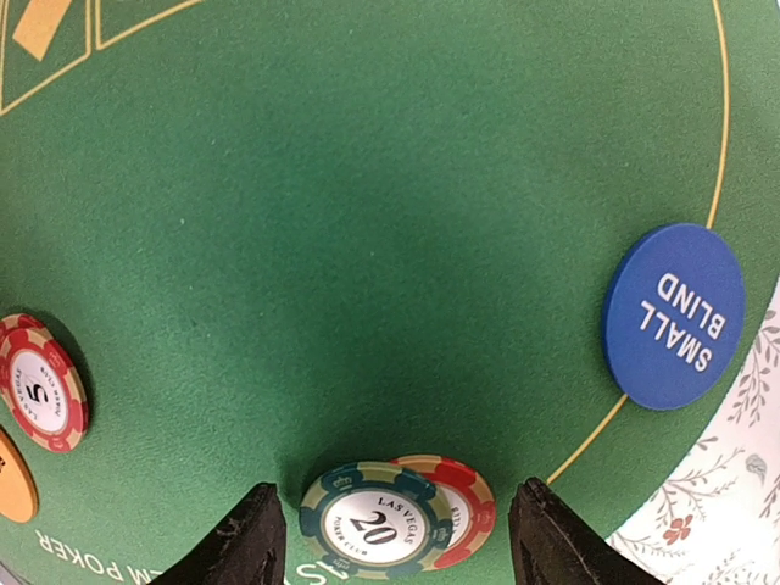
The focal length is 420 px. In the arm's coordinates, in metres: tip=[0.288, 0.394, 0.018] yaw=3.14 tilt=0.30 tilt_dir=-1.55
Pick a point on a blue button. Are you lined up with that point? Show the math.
Blue button: at (675, 304)
Where the gripper would land: (397, 502)
Offset right in the image ≈ 0.070 m
Offset up in the image ≈ 0.048 m
Image right, in the arm's axes = (cos(yaw), sin(yaw)) = (cos(3.14), sin(3.14)) = (-1.000, 0.002)
Image up, in the arm's axes = (-sin(yaw), cos(yaw)) = (-0.002, -1.000)
Move = offset right × image right + offset up × image up = 0.070 × (-1.000, 0.002) + 0.048 × (-0.002, -1.000) = (-0.070, -0.048) m
Target = tip + move = (0.288, 0.394) + (-0.070, -0.048) = (0.218, 0.346) m
Length of the move = √((-0.070)² + (-0.048)²) = 0.085 m
Lined up (within 0.02 m)? 0.085 ≥ 0.02, so no
